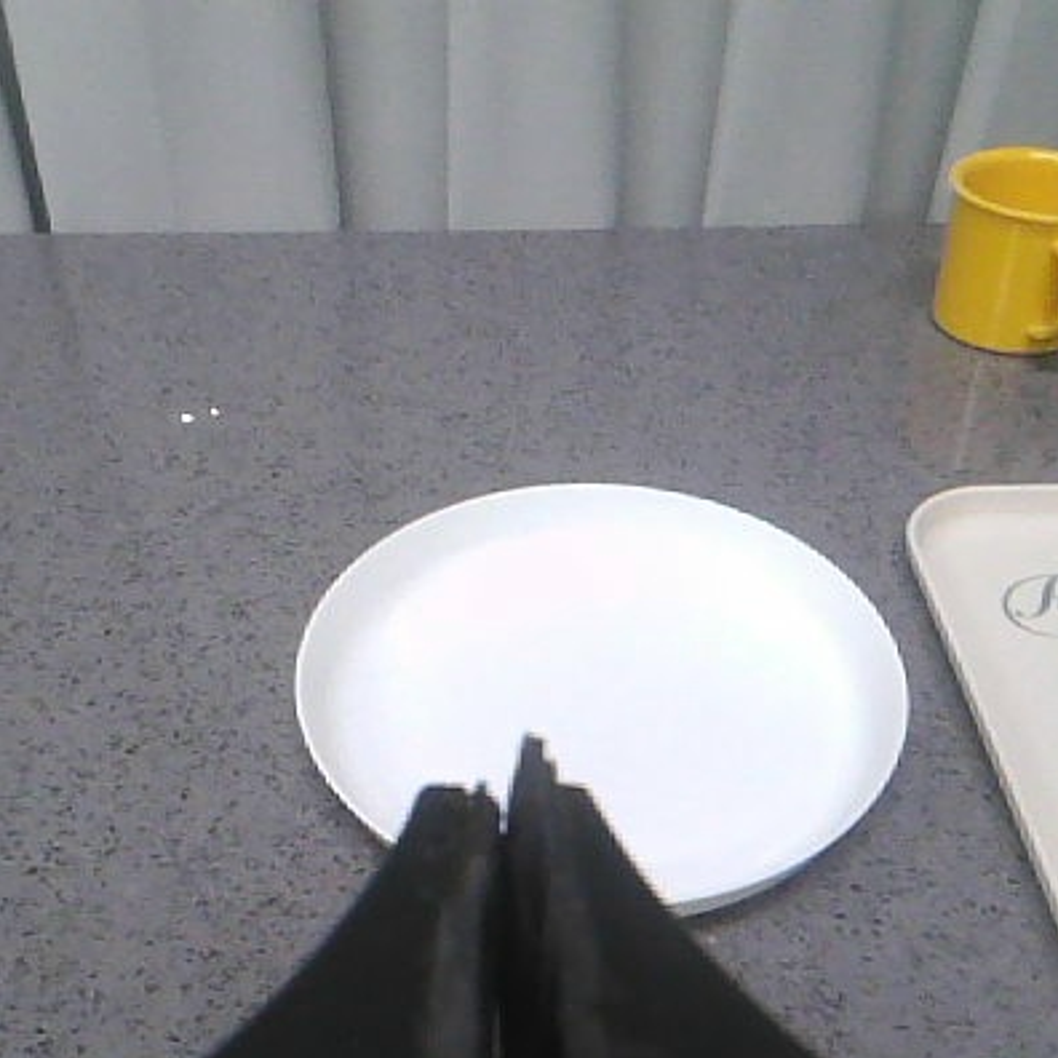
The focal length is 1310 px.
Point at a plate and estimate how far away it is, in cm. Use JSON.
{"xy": [695, 661], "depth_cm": 43.2}
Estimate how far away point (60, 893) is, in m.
0.362
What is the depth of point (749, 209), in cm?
69.5
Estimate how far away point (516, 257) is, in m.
0.675
